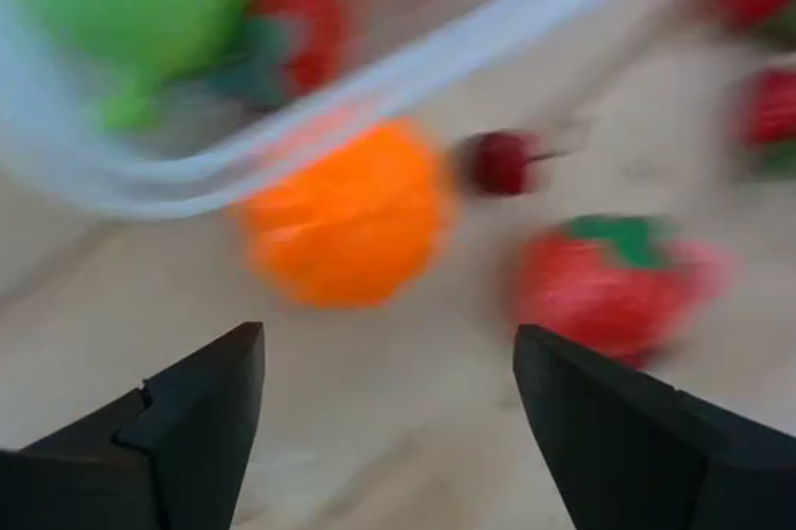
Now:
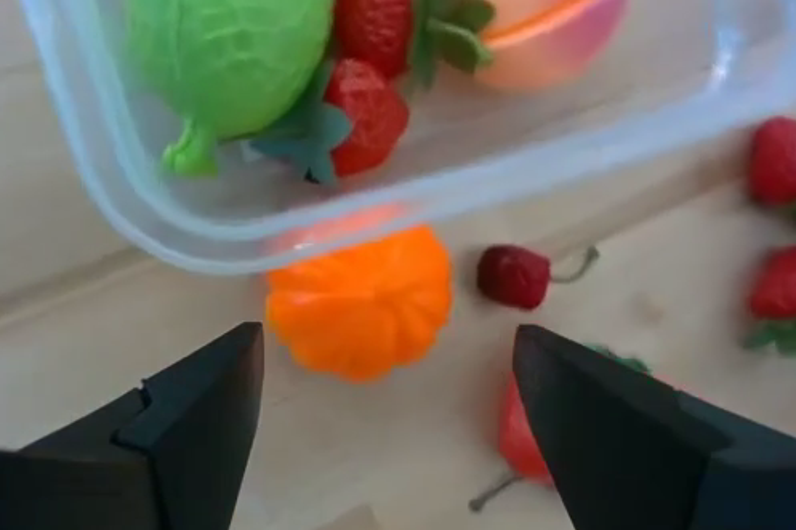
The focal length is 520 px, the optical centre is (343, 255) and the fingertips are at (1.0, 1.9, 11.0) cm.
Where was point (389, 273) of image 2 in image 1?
[368, 188]
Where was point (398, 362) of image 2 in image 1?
[401, 278]
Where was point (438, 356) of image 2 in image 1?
[444, 261]
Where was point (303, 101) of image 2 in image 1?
[243, 15]
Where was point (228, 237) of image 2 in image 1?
[193, 172]
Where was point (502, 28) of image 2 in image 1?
out of view
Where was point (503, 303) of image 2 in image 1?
[502, 193]
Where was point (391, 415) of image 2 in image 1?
[413, 333]
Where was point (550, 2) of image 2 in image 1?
out of view
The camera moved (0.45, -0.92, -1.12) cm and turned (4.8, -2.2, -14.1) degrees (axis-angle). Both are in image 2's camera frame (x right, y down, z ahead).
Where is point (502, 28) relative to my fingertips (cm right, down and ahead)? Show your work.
In image 1: out of view, so can't triangulate
Depth by eye ≈ 13.9 cm
Right of the camera = (x − centre x) × depth / focal length = (502 − 343) × 13.9 / 520 = 4.3 cm
Down from the camera = (y − centre y) × depth / focal length = (28 − 255) × 13.9 / 520 = -6.1 cm
Offset = (right, down, depth) − fingertips = (4.3, -6.1, 13.9) − (1.0, 1.9, 11.0) = (3.3, -8.0, 2.9) cm
Between the fingers? no
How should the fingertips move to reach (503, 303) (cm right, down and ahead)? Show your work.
In image 1: (502, 193)
Lens distortion: small
Corrected for the turn = (502, 193) rotated by (-4.8, 2.2, 14.1) degrees = (528, 279)
Parallax in x = 528 − 503 = 25 px
Pixels from centre = 528 − 343 = 185 px
Depth = (focal length × move right − pixels from centre × move ahead) / parallax = (520 × 0.45 − 185 × (-1.12)) / 25 = (234 − (-207.2)) / 25 = 441.2 / 25 = 17.6 cm
Right of the camera = (x − centre x) × depth / focal length = (503 − 343) × 17.6 / 520 = 5.4 cm
Down from the camera = (y − centre y) × depth / focal length = (303 − 255) × 17.6 / 520 = 1.6 cm
Offset = (right, down, depth) − fingertips = (5.4, 1.6, 17.6) − (1.0, 1.9, 11.0) = (4.4, -0.3, 6.6) cm
Between the fingers? no
